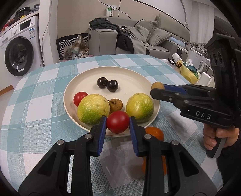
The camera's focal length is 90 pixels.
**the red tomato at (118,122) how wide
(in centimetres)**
3.0 cm.

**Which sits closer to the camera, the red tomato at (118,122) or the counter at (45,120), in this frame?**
The red tomato.

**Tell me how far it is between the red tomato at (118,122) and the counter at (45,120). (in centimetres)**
14.7 cm.

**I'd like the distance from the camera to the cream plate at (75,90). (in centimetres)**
19.1 cm.

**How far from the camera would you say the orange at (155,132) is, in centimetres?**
10.9 cm.

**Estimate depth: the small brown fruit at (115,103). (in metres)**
0.154 m.

